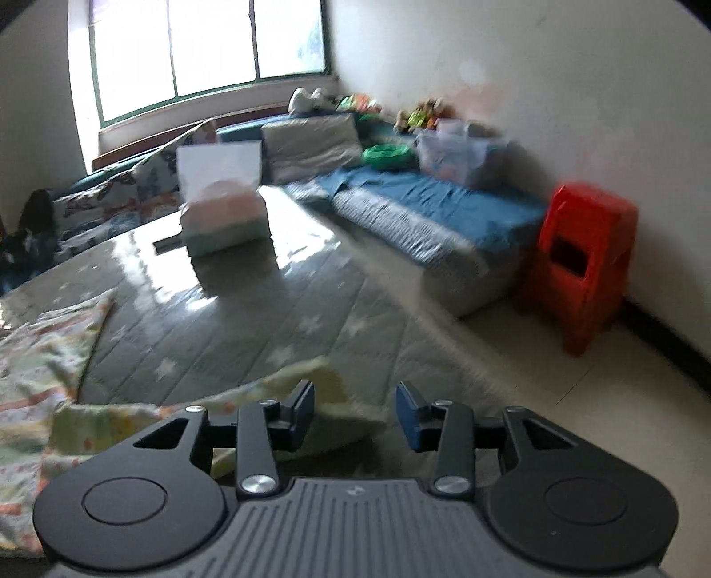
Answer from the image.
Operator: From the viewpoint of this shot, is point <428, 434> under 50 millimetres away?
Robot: nope
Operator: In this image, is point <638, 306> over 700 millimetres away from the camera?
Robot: yep
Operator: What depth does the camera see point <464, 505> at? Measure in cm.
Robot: Approximately 4.7 centimetres.
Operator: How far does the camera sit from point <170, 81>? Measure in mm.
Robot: Point <170, 81> sits about 1892 millimetres away.
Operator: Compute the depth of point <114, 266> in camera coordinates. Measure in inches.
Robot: It's about 15.6 inches away.
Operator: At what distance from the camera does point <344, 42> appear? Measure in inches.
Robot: About 83.1 inches.
